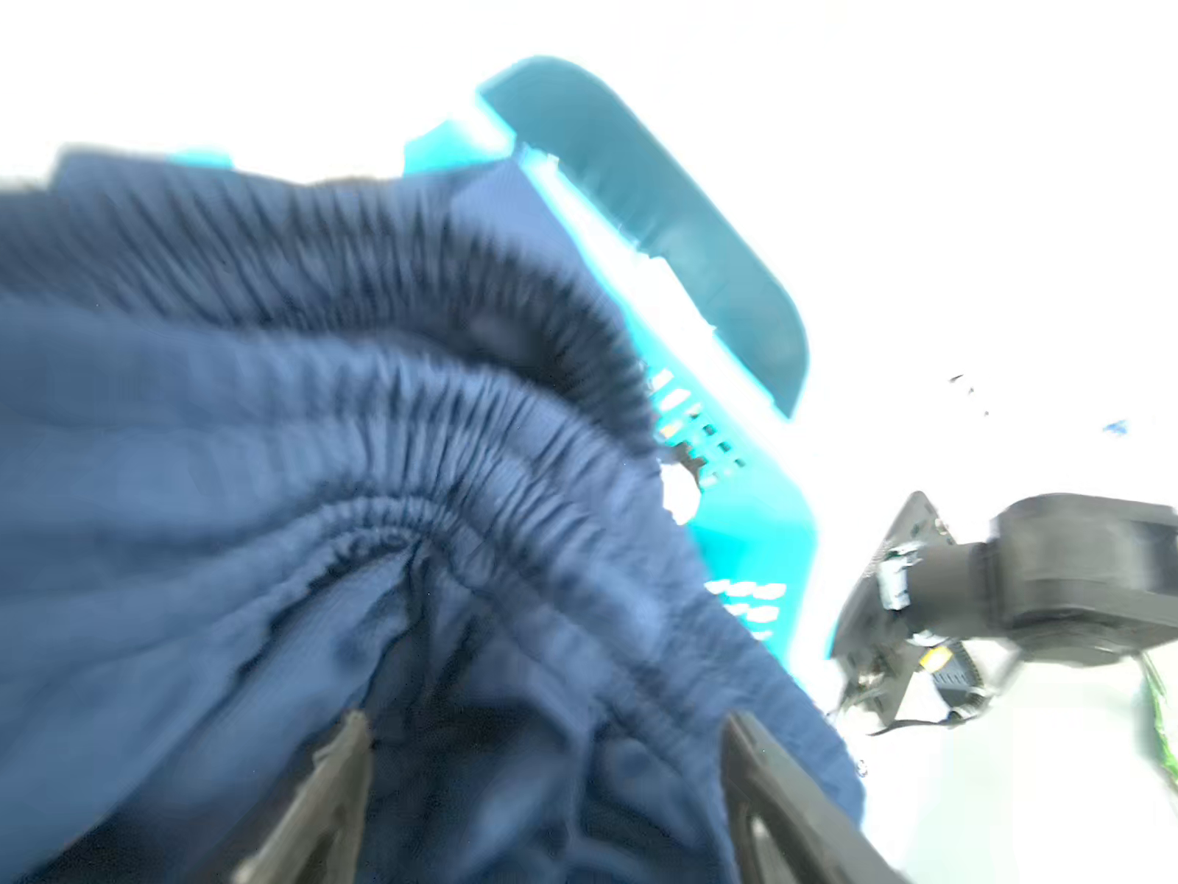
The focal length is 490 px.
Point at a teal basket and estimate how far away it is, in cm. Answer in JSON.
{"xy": [631, 219], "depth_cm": 34.4}
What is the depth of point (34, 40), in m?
0.22
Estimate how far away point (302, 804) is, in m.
0.07
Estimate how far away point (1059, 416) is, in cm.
52.2
